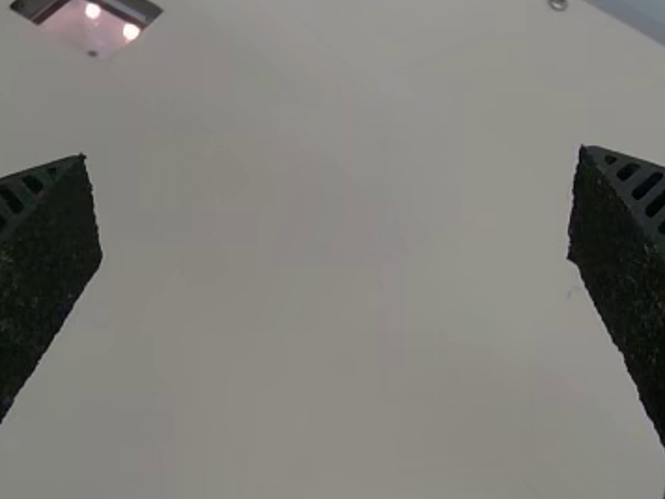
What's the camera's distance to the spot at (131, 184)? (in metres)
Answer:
That's 0.357 metres.
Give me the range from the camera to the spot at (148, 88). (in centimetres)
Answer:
38.2 centimetres, roughly.
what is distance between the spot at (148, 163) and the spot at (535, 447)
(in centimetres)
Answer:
Around 22.8 centimetres.
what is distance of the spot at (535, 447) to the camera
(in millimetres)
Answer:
342 millimetres, roughly.
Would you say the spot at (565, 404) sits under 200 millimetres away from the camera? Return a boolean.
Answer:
false
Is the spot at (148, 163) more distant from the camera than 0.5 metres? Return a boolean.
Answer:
false
